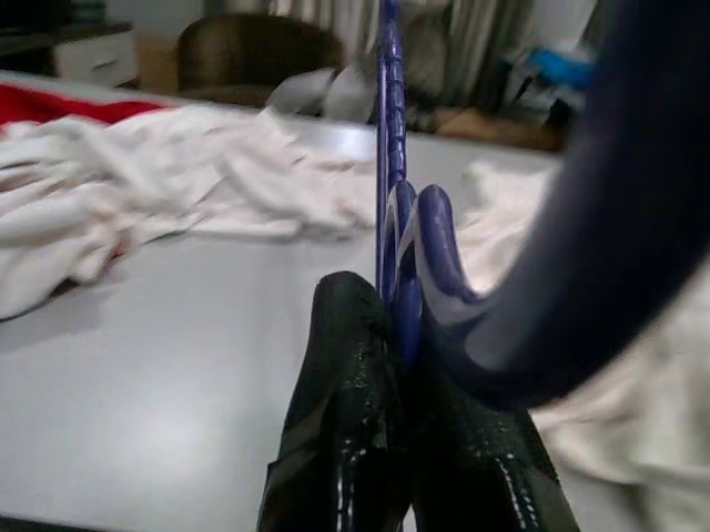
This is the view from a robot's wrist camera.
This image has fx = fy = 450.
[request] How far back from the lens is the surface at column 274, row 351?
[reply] Approximately 322 mm.
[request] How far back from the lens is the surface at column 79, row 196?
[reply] Approximately 359 mm.
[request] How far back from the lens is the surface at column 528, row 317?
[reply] Approximately 55 mm.
